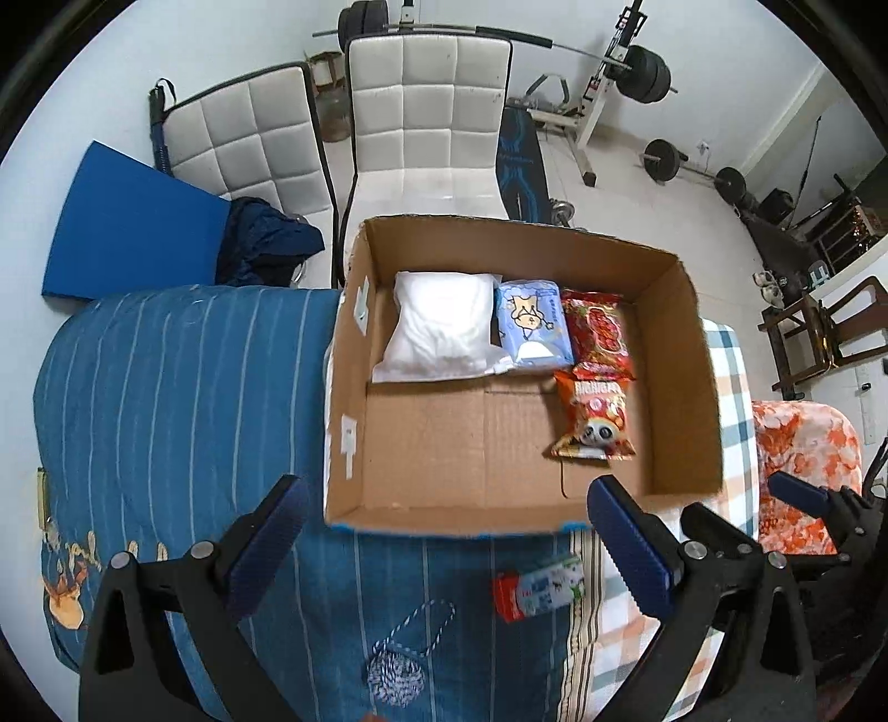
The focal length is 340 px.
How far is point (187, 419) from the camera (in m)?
0.30
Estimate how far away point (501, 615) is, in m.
0.27
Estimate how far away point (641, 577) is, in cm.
6.6
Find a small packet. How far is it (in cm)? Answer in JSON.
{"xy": [596, 404], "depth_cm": 29.6}
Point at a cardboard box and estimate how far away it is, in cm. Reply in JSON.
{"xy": [445, 457], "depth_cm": 31.8}
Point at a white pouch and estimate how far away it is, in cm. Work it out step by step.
Position in the image: (442, 334)
Edge pixels: (439, 273), (442, 380)
Apparent size = sqrt((442 - 439)**2 + (380 - 273)**2) = 107 px
Physical size ~ 10.3 cm
Distance = focal length * physical size / apparent size = 340 * 10.3 / 107 = 32.7 cm
